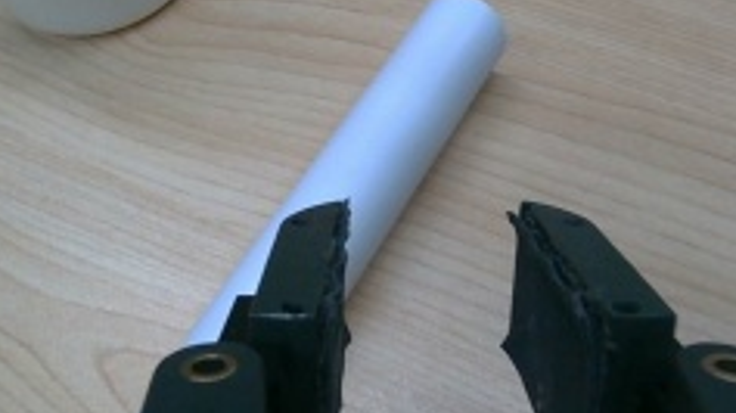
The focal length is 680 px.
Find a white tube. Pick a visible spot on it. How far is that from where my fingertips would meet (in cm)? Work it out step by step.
Where the fingertips would meet: pixel (427, 253), depth ≈ 11.2 cm
White tube: pixel (368, 169), depth ≈ 16.0 cm
Ahead = object depth - fingertip depth = 16.0 - 11.2 = 4.8 cm
Right of the fingertips ≈ -1.0 cm
Down from the fingertips ≈ -1.7 cm
Distance = sqrt(ahead^2 + right^2 + down^2) = sqrt(4.8^2 + (-1.0)^2 + (-1.7)^2) = 5.2 cm
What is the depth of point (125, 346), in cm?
16.3
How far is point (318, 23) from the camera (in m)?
0.216
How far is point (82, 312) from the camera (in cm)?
17.0
